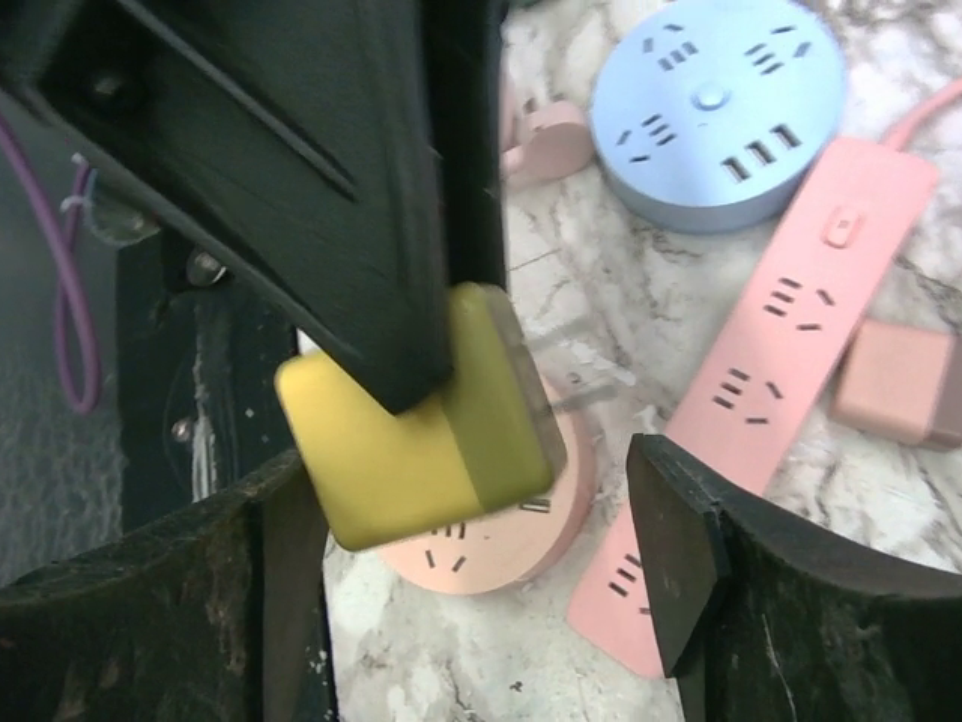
1. To bring the pink power strip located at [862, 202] and the gripper together by moving only the pink power strip, which way should it go in the camera view: right or left?
(1) right (2) left
(2)
2. With col = int(2 * x / width), which index would the pink power strip get, column 1 or column 0?
(1) column 1 (2) column 0
(1)
